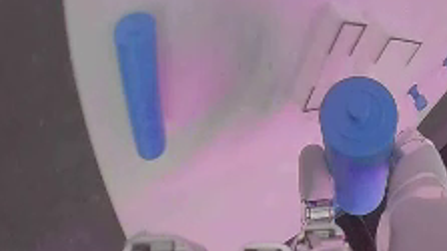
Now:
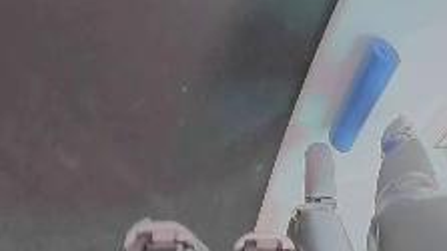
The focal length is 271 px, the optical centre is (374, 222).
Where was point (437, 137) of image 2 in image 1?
[305, 98]
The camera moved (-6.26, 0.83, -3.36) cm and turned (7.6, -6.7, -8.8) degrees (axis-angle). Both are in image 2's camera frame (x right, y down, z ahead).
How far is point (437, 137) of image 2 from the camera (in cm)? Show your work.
Same point in image 1: (305, 98)
Lens distortion: too large to triangulate
Depth ≈ 19.8 cm
